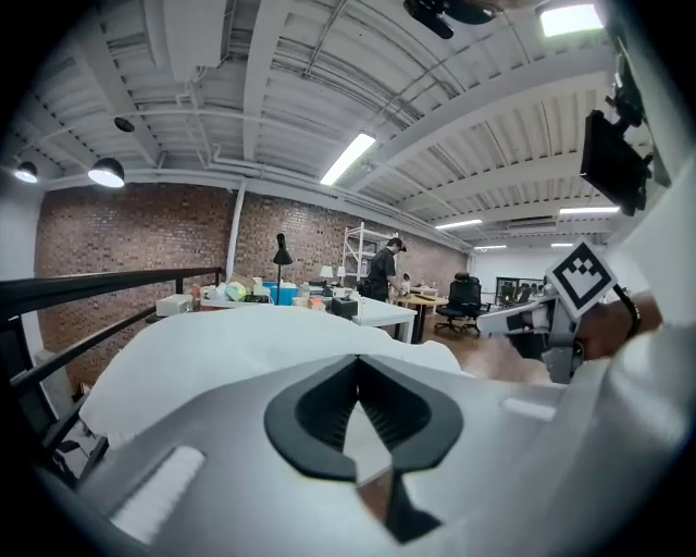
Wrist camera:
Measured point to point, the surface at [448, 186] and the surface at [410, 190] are 2.8 feet apart.
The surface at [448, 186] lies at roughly 9.3 feet from the camera.
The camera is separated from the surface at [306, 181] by 8.7 feet.
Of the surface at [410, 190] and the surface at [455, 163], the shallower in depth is the surface at [455, 163].
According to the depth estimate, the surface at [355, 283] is 11.7 feet from the camera.
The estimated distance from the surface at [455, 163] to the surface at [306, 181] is 8.6 feet.
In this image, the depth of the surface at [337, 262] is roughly 11.4 feet.
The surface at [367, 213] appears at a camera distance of 12.4 feet.
